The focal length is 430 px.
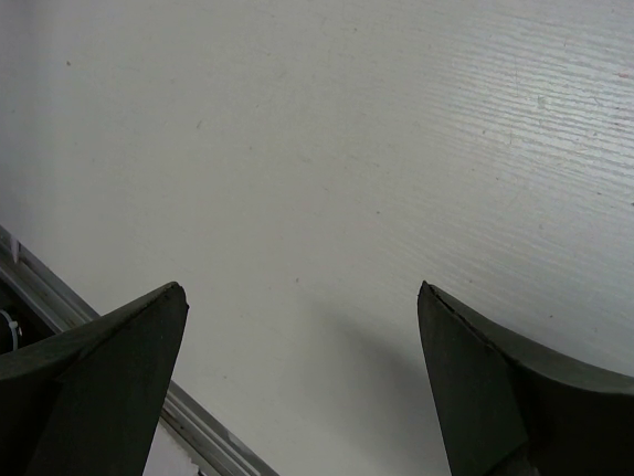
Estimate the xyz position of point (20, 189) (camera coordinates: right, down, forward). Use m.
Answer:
(-0.335, -0.055, 0.486)

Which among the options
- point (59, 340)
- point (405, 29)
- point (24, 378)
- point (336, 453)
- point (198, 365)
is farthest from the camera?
point (198, 365)

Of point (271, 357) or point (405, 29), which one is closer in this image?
point (405, 29)

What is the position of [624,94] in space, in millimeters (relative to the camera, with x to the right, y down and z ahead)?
(136, -64, 190)

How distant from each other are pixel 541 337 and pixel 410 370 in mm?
73

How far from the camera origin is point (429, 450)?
0.788 feet

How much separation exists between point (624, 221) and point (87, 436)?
0.217 meters

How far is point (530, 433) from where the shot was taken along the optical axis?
70 millimetres

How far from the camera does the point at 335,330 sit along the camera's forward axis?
271 millimetres

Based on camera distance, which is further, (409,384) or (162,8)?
(162,8)

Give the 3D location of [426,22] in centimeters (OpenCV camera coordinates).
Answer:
(6.0, -11.8, 23.6)

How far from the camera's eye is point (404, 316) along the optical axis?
247 millimetres

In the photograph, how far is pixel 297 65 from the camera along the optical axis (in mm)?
282

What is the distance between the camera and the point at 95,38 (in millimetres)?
400

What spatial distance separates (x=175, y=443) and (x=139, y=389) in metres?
0.276

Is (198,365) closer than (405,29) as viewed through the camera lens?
No

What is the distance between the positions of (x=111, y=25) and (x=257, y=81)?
187 mm

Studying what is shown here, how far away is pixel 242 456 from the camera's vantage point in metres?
0.318

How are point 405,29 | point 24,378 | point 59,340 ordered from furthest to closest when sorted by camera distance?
point 405,29, point 59,340, point 24,378

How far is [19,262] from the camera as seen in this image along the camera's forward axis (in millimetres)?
507

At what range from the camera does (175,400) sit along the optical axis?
1.170ft

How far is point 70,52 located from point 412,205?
1.255 feet

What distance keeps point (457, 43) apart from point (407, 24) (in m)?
0.033
